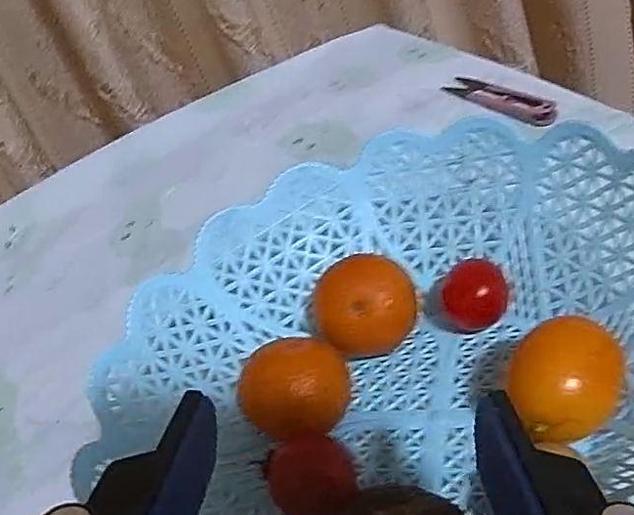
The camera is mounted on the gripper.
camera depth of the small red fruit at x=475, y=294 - 21.0 centimetres
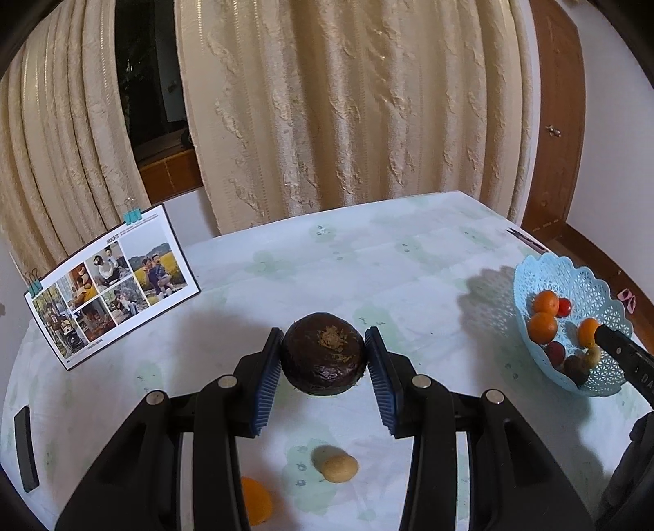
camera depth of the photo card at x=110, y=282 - 25.7 centimetres
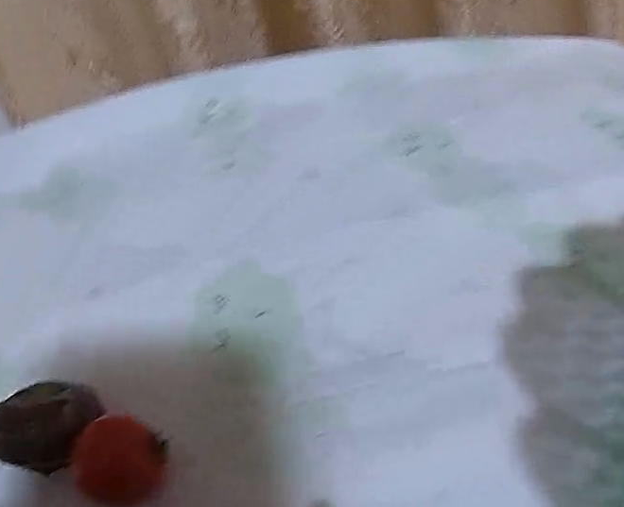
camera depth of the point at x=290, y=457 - 17.1 centimetres
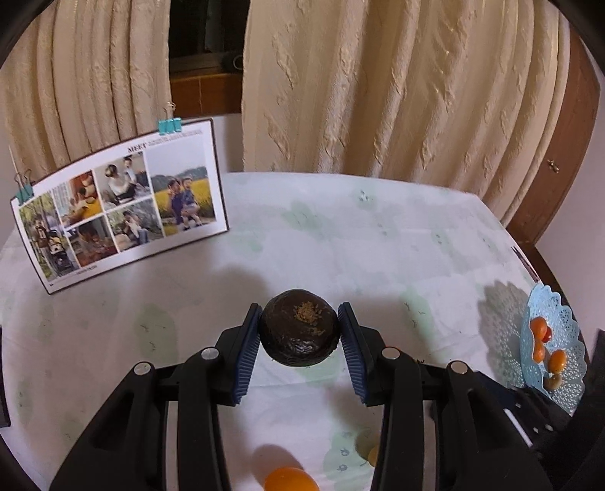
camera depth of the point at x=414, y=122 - 53.8 centimetres
